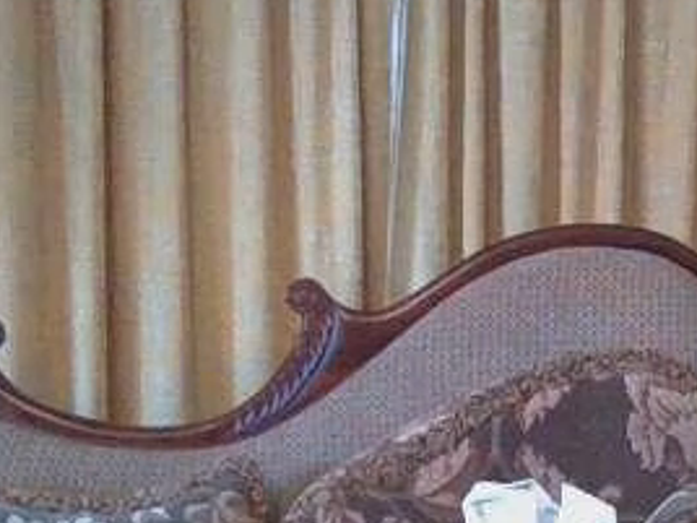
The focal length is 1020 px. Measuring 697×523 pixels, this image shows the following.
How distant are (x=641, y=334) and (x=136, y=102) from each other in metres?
1.249

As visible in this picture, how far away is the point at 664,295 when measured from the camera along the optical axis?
5.656ft

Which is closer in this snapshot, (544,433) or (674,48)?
(544,433)

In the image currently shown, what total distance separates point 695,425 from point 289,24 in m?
1.319

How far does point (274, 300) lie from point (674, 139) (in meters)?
0.984

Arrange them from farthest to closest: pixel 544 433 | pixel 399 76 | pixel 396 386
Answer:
pixel 399 76 → pixel 396 386 → pixel 544 433

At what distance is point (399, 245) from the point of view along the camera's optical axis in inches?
90.44

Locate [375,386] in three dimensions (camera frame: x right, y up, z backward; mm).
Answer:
(49, -217, -1768)

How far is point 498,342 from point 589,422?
10.80 inches

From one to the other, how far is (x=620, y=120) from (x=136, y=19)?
1083 millimetres

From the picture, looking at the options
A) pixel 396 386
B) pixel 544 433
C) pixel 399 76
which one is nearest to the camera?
pixel 544 433

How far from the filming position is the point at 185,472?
1719mm

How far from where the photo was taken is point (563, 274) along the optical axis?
175.7 cm

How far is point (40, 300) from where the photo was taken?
2.370 m

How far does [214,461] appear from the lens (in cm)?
174.8

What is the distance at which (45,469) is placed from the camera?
1742mm

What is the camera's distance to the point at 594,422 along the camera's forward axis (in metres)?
1.489

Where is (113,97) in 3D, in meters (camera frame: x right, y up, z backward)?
(-0.498, 0.346, -2.369)

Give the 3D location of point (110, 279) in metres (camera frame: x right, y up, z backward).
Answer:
(-0.518, -0.048, -2.371)

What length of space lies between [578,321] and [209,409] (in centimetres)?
99.0

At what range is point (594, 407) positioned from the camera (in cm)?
149.7

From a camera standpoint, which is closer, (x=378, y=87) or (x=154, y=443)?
(x=154, y=443)

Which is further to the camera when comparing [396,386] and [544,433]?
[396,386]
